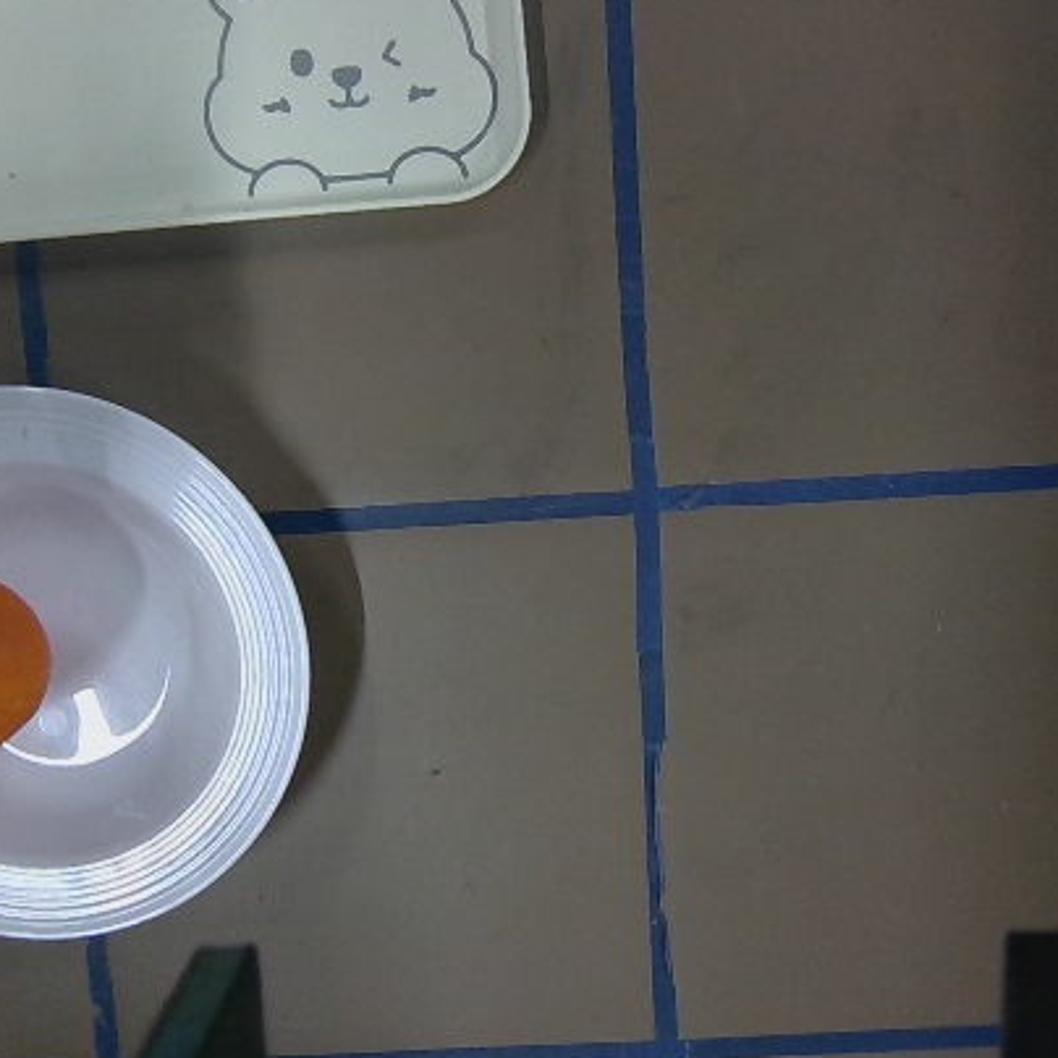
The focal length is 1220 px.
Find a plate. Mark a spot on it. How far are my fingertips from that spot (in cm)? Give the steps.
Where the fingertips would meet: pixel (623, 965), depth ~ 16.0 cm
Plate: pixel (147, 773), depth ~ 51.0 cm
Forward = object depth - fingertip depth = 51.0 - 16.0 = 35.0 cm
Right of the fingertips ~ -17.3 cm
Down from the fingertips ~ 4.6 cm
Total distance = sqrt(forward**2 + right**2 + down**2) = sqrt(35.0**2 + (-17.3)**2 + 4.6**2) = 39.3 cm
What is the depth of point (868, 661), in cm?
50.6
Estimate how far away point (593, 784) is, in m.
0.517
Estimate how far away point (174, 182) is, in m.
0.484
